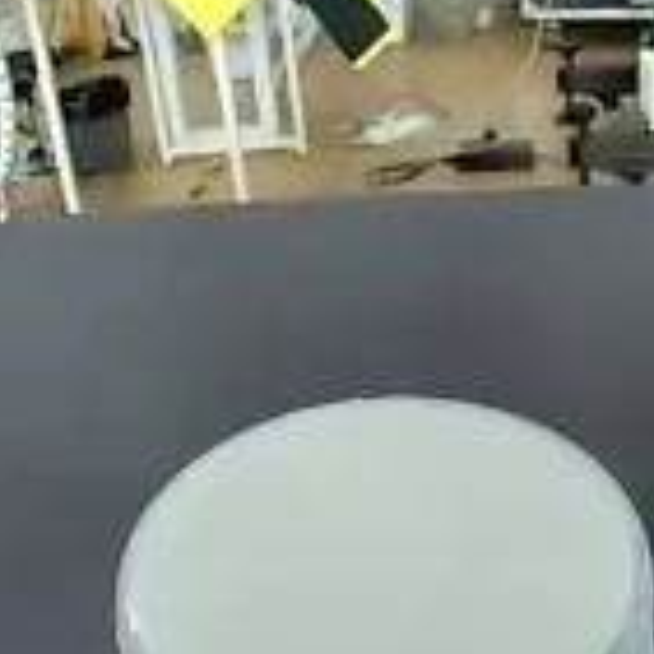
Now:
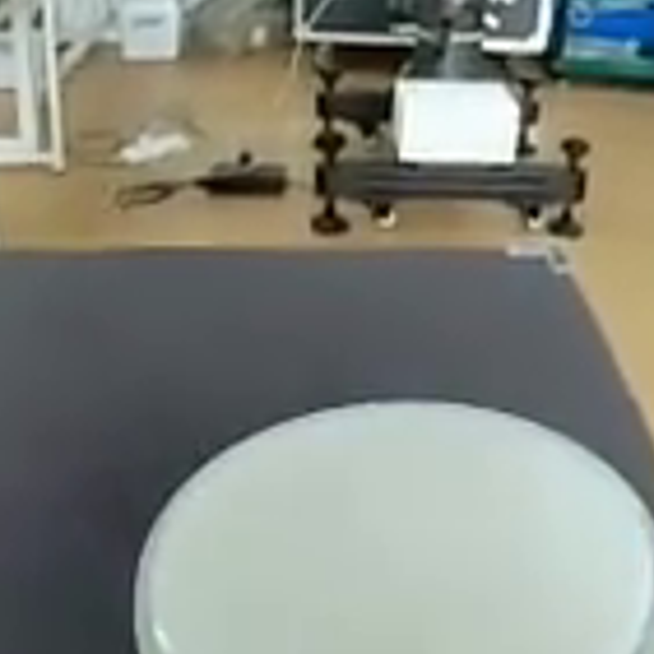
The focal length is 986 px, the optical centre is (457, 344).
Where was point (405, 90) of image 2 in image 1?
[651, 61]
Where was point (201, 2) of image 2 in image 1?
out of view
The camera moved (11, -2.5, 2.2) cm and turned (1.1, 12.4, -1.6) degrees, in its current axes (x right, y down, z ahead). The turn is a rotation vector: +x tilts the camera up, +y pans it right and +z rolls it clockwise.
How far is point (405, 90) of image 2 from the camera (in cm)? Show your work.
Match in image 1: (651, 61)
Lens distortion: too large to triangulate
Depth by eye ≈ 238.2 cm
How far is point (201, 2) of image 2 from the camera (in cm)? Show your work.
Match in image 1: out of view, so can't triangulate
Depth by eye ≈ 376.7 cm
